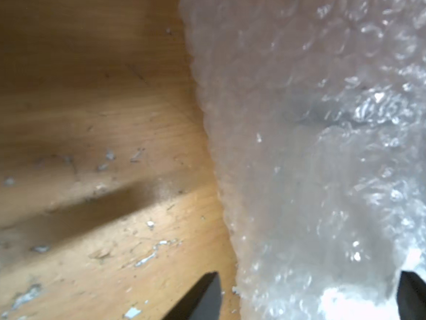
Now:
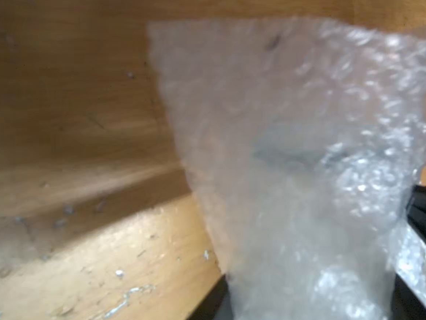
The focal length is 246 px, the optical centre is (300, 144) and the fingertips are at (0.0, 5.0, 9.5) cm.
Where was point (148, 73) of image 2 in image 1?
[181, 26]
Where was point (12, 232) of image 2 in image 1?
[62, 170]
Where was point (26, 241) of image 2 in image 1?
[73, 182]
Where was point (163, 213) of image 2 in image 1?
[190, 170]
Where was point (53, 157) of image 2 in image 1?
[99, 103]
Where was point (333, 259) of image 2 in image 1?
[348, 211]
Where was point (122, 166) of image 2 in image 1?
[157, 119]
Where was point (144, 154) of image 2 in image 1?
[176, 109]
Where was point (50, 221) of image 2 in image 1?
[94, 165]
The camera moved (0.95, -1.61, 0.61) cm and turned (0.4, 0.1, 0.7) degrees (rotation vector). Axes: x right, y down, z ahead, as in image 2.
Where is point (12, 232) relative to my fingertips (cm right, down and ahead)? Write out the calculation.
Match in image 1: (62, 170)
Lens distortion: small
With the camera's turn undone = (62, 170) rotated by (-0.4, -0.1, -0.7) degrees = (61, 175)
Shift in y = 175 − 232 = -57 px
Pixels from centre = 175 − 144 = 31 px
Depth = (focal length × move down − pixels from centre × move ahead) ÷ shift = (246 × (-1.61) − 31 × 0.61) ÷ (-57) = (-396.06 − 18.91) ÷ (-57) = -414.97 ÷ (-57) = 7.3 cm
Right of the camera ≈ -8.6 cm
Down from the camera ≈ 2.4 cm
Offset = (right, down, depth) − fingertips = (-8.6, 2.4, 7.3) − (0.0, 5.0, 9.5) = (-8.6, -2.6, -2.2) cm
Between the fingers? no
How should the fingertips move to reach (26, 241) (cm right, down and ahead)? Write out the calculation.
Match in image 1: (73, 182)
Lens distortion: small
With the camera's turn undone = (73, 182) rotated by (-0.4, -0.1, -0.7) degrees = (72, 187)
Shift in y = 187 − 241 = -54 px
Pixels from centre = 187 − 144 = 43 px
Depth = (focal length × move down − pixels from centre × move ahead) ÷ shift = (246 × (-1.61) − 43 × 0.61) ÷ (-54) = (-396.06 − 26.23) ÷ (-54) = -422.29 ÷ (-54) = 7.8 cm
Right of the camera ≈ -8.7 cm
Down from the camera ≈ 2.9 cm
Offset = (right, down, depth) − fingertips = (-8.7, 2.9, 7.8) − (0.0, 5.0, 9.5) = (-8.7, -2.1, -1.7) cm
Between the fingers? no
